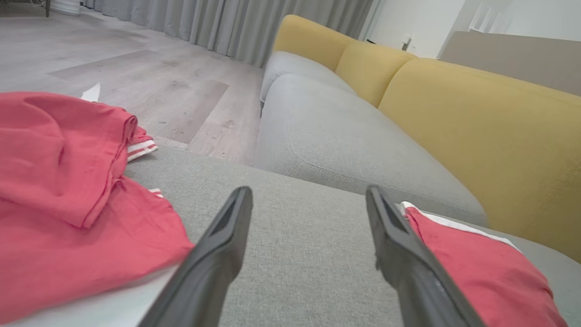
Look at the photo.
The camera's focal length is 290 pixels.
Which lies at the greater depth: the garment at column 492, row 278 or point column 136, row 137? point column 136, row 137
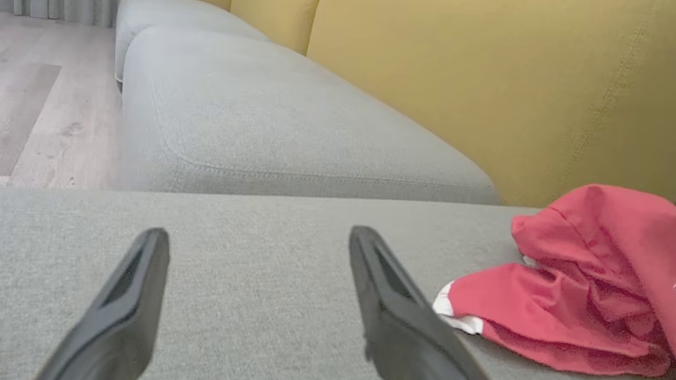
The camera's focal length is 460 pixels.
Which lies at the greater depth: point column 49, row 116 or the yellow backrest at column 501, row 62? point column 49, row 116
